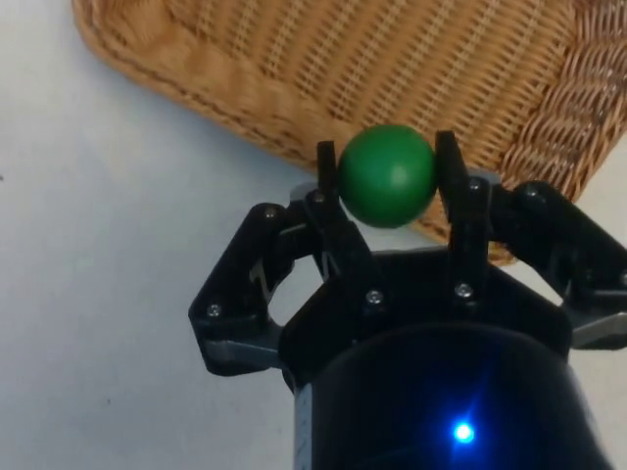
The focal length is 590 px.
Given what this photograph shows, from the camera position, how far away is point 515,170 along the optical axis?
394 millimetres

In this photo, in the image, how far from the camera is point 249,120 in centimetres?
32.6

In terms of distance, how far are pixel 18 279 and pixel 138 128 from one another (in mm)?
142

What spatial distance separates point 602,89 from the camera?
0.36 m

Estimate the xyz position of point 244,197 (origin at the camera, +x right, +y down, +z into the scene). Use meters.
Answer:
(-0.049, -0.033, 0.407)

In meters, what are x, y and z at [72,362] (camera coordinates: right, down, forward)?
(-0.183, 0.089, 0.453)

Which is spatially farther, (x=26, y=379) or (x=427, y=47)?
(x=26, y=379)

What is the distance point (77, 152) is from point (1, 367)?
0.18m

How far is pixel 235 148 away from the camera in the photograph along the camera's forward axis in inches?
15.48

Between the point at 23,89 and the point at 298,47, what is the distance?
0.17 metres

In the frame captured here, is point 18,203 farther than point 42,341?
No

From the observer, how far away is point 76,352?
0.45 m

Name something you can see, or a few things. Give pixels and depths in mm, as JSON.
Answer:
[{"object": "ball", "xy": [389, 175], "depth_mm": 203}]

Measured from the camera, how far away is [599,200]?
0.43 metres

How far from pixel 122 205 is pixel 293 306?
5.56 inches

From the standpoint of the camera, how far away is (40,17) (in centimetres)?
35.2

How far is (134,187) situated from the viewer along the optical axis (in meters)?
0.40

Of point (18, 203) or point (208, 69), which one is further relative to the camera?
point (18, 203)
